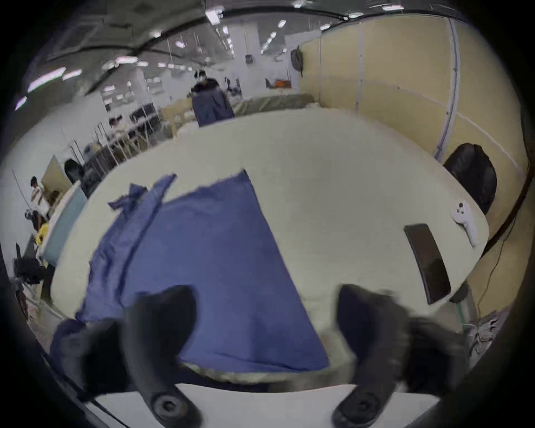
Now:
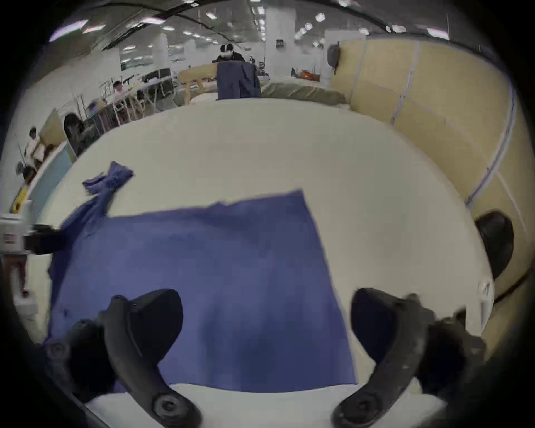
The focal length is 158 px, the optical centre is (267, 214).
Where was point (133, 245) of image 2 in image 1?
[153, 221]
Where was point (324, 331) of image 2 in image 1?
[251, 235]
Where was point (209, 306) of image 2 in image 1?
[192, 233]
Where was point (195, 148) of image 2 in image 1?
[185, 166]
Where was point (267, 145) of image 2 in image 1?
[229, 153]
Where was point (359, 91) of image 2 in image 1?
[324, 87]
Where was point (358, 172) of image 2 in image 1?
[291, 153]
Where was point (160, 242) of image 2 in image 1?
[168, 214]
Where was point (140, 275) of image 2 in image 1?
[157, 232]
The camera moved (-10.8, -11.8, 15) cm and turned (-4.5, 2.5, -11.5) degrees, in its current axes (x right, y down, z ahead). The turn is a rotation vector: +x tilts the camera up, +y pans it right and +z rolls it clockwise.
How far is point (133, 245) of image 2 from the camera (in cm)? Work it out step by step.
In image 1: (153, 221)
Lens distortion: too large to triangulate
Depth ≈ 18.2 cm
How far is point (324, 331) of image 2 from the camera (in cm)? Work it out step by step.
In image 1: (251, 235)
Lens distortion: too large to triangulate
Depth ≈ 13.2 cm
